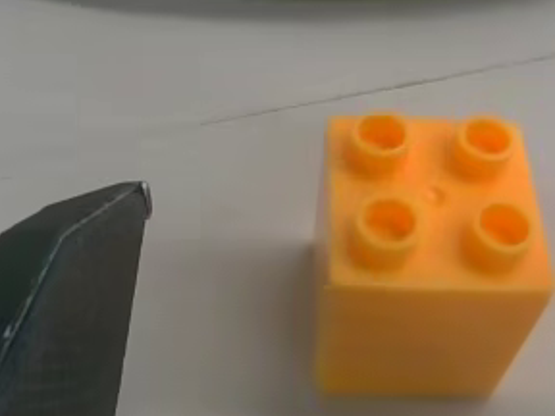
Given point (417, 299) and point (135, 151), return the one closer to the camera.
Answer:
Closer: point (417, 299)
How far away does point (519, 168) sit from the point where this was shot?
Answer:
The depth is 113 mm.
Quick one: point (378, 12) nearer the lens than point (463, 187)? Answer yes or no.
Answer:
No
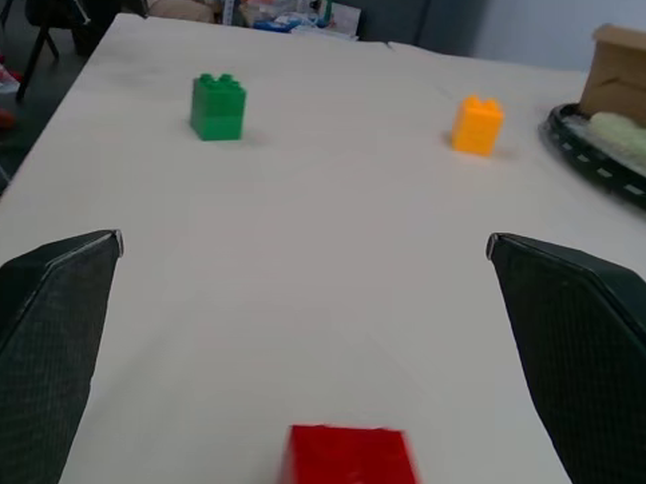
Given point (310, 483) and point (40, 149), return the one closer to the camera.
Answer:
Closer: point (310, 483)
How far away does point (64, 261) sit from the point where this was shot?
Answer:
The depth is 75 mm.
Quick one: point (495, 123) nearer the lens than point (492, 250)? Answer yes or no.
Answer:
No
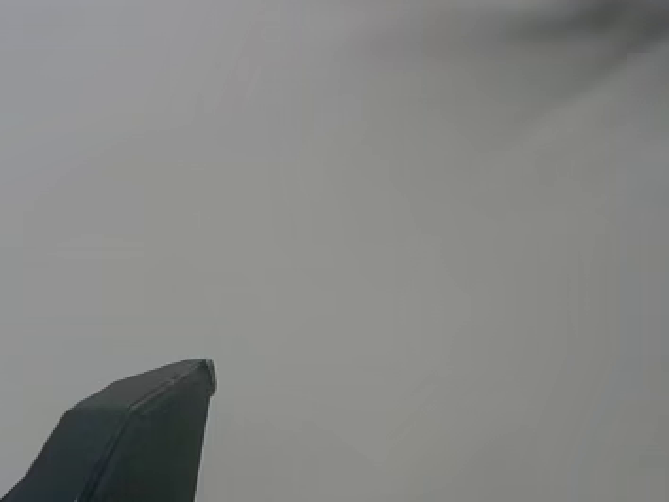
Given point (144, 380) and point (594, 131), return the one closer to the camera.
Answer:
Closer: point (144, 380)
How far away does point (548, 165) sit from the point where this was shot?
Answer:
The depth is 260 mm.
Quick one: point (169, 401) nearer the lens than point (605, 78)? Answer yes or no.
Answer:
Yes
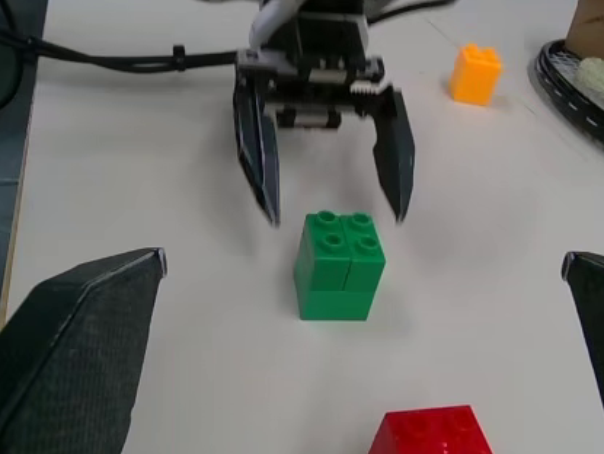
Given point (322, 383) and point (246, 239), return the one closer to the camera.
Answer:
Closer: point (322, 383)
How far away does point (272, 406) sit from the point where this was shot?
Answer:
The depth is 216 mm.
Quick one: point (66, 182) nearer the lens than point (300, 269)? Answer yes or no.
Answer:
No
